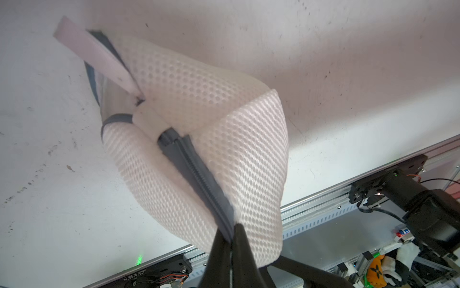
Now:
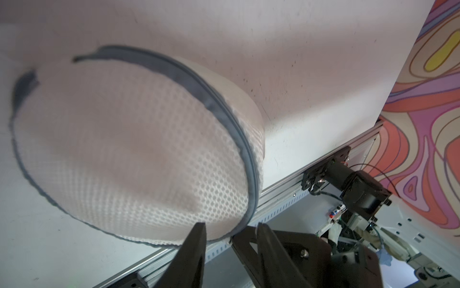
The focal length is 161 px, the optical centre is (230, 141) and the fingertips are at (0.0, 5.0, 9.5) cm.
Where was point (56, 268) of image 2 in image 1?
[130, 241]
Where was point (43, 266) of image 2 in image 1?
[123, 238]
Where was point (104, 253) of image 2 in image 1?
[159, 237]
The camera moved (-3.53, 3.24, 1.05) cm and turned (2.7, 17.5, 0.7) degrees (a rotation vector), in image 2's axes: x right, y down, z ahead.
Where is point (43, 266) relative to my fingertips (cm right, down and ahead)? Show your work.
Same point in image 1: (123, 238)
Lens distortion: small
Without the rotation = (123, 238) rotated by (-2.7, -17.5, -0.7) degrees = (25, 286)
Disparity in y = 286 - 266 = 20 px
Pixels from centre = 286 - 141 = 145 px
Depth = (focal length · move down - pixels from centre · move ahead) / disparity = (161 · 3.24 - 145 · 1.05) / 20 = (521.64 - 152.25) / 20 = 369.39 / 20 = 18.5 cm
Right of the camera ≈ -21.7 cm
Down from the camera ≈ 13.4 cm
Offset = (right, down, depth) - fingertips = (-21.7, 13.4, 18.5) - (0.0, 5.0, 9.5) = (-21.7, 8.4, 9.0) cm
Would closing now pinch that exact spot? no
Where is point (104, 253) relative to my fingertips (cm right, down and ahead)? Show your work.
Same point in image 1: (159, 237)
Lens distortion: small, but non-square pixels can throw off triangulation
Depth by eye ≈ 22.1 cm
Right of the camera ≈ -17.4 cm
Down from the camera ≈ 14.4 cm
Offset = (right, down, depth) - fingertips = (-17.4, 14.4, 22.1) - (0.0, 5.0, 9.5) = (-17.4, 9.4, 12.6) cm
Would closing now pinch that exact spot? no
